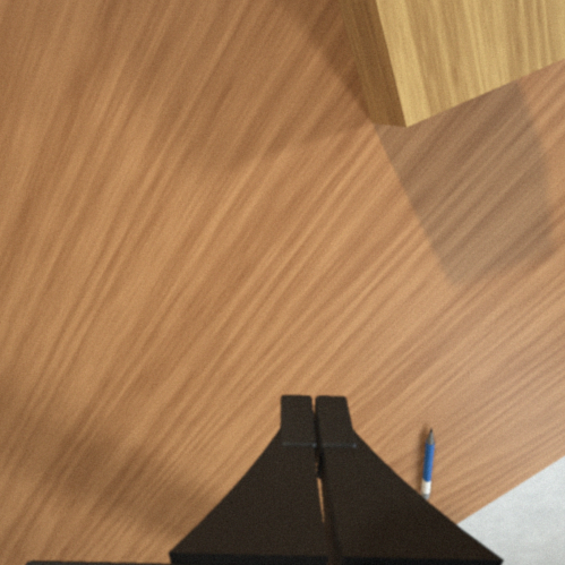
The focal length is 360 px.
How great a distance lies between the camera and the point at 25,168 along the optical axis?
20.5cm

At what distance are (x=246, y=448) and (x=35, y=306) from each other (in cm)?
19.9

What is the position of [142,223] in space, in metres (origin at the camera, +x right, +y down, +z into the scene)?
(-0.087, -0.036, 0.219)

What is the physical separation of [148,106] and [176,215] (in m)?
0.059

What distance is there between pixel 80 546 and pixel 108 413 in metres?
0.202

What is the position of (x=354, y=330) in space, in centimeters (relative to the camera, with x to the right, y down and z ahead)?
(5.1, 3.4, 25.3)

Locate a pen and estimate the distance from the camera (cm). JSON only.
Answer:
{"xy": [428, 465], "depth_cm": 30.4}

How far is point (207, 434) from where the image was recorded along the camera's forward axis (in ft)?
0.974

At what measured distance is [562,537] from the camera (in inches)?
66.49

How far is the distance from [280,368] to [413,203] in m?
0.148

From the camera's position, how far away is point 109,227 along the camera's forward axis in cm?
22.0

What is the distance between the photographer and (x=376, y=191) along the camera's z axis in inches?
8.34

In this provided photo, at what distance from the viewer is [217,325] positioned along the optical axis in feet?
0.824

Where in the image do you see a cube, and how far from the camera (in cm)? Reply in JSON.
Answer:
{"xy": [448, 36], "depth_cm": 13.0}

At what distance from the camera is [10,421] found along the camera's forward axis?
11.43 inches

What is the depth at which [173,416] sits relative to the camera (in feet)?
0.945
